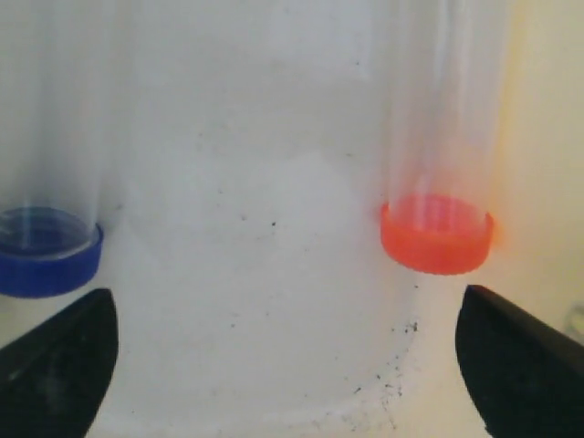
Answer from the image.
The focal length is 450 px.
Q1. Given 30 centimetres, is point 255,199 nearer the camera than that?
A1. Yes

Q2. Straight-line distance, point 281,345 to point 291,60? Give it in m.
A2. 0.110 metres

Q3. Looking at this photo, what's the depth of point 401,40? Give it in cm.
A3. 13.1 centimetres

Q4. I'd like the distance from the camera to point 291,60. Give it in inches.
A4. 5.2 inches

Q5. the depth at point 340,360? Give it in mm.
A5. 187 millimetres

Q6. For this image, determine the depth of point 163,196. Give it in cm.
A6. 14.6 centimetres

